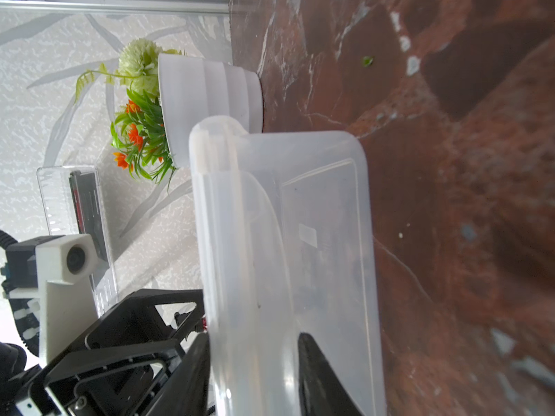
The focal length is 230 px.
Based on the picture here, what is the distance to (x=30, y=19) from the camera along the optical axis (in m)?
0.411

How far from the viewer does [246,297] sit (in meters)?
0.091

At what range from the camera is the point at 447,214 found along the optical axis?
0.087 m

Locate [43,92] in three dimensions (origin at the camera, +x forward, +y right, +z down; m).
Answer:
(0.439, -0.492, -0.228)

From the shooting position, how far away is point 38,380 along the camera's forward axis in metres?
0.131

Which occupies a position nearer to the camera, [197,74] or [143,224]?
[197,74]

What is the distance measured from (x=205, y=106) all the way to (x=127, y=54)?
0.418 feet

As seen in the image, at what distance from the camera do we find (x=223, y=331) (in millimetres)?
88

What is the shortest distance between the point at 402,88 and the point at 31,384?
252mm

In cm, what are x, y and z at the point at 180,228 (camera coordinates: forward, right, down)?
(57.8, -25.2, 5.0)

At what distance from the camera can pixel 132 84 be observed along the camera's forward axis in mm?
255

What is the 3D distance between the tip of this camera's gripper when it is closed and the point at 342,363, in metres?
0.065

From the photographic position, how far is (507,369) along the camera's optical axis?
0.076 m

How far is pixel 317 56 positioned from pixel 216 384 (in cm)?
17.7

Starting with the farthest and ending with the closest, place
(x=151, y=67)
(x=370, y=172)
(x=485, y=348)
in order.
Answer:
(x=151, y=67), (x=370, y=172), (x=485, y=348)

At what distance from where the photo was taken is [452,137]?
0.083 meters

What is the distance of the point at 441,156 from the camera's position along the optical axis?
0.087 meters

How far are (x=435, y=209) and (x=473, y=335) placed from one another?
40 millimetres

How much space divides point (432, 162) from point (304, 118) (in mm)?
112

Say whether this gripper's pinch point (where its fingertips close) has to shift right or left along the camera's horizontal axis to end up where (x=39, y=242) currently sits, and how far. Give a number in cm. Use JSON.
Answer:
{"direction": "left", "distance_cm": 16.5}

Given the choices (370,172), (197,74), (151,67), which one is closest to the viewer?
(370,172)

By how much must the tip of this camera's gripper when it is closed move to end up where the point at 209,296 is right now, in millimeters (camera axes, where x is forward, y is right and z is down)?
(-4, -17, -18)

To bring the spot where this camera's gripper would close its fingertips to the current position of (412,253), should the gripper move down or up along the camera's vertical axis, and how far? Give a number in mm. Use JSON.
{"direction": "up", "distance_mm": 33}

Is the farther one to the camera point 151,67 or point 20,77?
point 20,77

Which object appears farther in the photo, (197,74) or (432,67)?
(197,74)

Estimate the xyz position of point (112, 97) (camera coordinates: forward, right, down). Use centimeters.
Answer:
(48.2, -36.7, -22.9)

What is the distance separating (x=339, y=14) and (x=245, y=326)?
15.3cm
